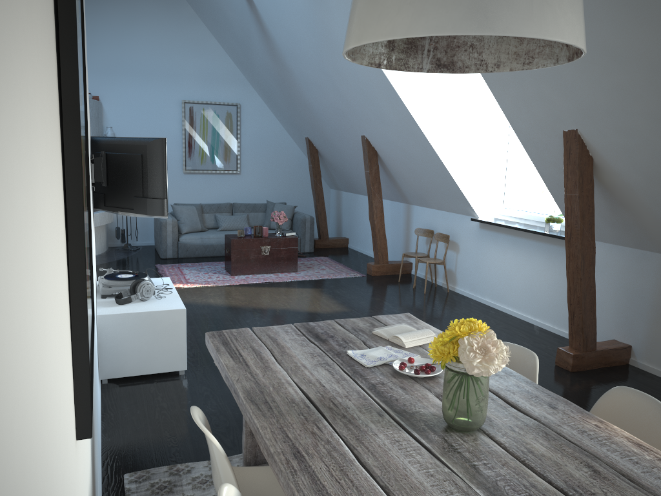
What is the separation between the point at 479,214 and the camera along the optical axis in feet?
21.4

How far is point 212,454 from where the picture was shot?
6.18 feet

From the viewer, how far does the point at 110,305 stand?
4187 mm

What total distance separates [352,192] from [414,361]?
7.46 m

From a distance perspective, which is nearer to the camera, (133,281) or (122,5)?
(133,281)

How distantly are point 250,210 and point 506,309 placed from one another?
4.85 meters

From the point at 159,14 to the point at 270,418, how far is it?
28.7 feet

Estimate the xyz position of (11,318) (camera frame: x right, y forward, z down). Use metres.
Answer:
(-0.22, 0.39, 0.05)

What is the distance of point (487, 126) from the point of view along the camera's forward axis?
20.9ft

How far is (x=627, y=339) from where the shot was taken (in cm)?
473

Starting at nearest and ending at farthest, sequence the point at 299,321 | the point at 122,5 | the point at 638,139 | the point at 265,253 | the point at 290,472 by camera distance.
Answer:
the point at 290,472 < the point at 638,139 < the point at 299,321 < the point at 265,253 < the point at 122,5

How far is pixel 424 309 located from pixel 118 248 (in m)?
5.42

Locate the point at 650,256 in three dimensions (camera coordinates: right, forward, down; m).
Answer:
(2.52, 4.50, 0.07)

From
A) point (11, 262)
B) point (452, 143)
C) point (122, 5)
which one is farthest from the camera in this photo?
point (122, 5)

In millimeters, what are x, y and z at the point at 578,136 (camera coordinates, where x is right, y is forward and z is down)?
(1794, 4138, -805)

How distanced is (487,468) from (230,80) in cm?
903

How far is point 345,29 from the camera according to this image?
5768 mm

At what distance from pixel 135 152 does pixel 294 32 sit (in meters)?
3.11

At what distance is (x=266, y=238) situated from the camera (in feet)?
25.0

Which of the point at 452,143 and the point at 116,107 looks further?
the point at 116,107

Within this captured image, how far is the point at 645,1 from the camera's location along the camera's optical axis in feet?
9.83

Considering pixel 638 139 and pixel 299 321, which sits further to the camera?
pixel 299 321

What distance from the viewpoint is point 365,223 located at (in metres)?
9.33
